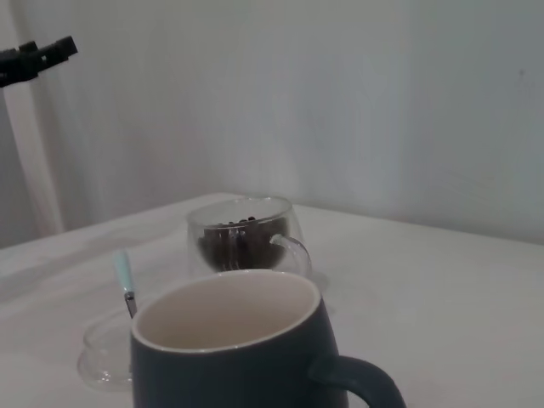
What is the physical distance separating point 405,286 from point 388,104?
0.223 metres

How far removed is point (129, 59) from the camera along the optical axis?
921 mm

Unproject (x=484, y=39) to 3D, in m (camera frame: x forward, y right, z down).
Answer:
(0.490, 0.194, -0.156)

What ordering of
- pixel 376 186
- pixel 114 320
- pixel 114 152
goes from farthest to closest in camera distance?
pixel 114 152 > pixel 376 186 > pixel 114 320

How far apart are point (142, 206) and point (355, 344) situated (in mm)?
762

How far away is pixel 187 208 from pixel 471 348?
0.521 meters

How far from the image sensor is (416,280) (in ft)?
1.552

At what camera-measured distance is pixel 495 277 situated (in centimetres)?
46.0

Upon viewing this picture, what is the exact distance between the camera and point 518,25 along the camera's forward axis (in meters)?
0.465

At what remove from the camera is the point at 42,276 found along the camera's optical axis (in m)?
0.583

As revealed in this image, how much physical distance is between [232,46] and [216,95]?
0.086 m

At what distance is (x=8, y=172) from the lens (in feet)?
4.291

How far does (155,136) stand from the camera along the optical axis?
0.940 m

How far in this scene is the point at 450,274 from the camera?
47.8 cm

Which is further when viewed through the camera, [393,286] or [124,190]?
[124,190]

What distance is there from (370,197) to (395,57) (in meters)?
0.176

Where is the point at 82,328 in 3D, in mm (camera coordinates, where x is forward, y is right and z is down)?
(449, -169, 107)

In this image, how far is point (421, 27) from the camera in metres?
0.529

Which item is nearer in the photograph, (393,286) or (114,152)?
(393,286)

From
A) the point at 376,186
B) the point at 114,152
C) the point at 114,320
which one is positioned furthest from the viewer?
the point at 114,152

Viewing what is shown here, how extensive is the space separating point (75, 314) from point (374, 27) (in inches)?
16.66

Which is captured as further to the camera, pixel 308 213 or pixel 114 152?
pixel 114 152

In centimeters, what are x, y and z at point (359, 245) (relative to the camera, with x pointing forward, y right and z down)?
(57.0, 9.1, 4.4)
